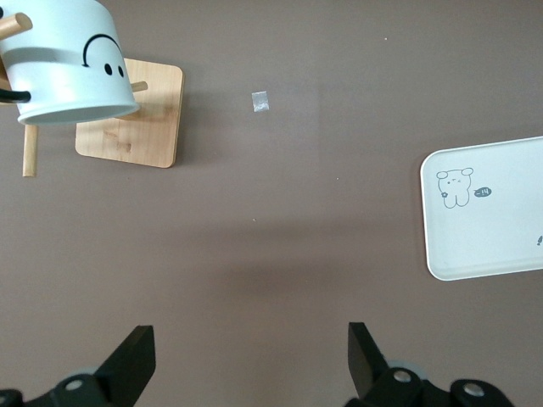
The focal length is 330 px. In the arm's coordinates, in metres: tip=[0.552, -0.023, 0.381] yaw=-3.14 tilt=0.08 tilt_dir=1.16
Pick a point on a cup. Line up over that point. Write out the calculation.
Cup: at (64, 65)
Spot straight below the gripper: (275, 206)
Offset right in the image ≈ -0.151 m
Offset up in the image ≈ 0.157 m
Image right, in the arm's axes = (cos(yaw), sin(yaw)) = (cos(-3.14), sin(-3.14)) = (-1.000, -0.002)
Image up, in the arm's axes = (-sin(yaw), cos(yaw)) = (0.002, -1.000)
Move = offset right × image right + offset up × image up = -0.151 × (-1.000, -0.002) + 0.157 × (0.002, -1.000) = (0.151, -0.157) m
Target = tip + move = (0.552, -0.023) + (0.151, -0.157) = (0.703, -0.180) m
Length of the move = √(0.151² + (-0.157)²) = 0.218 m
Lined up already (within 0.02 m)? 0.218 ≥ 0.02, so no
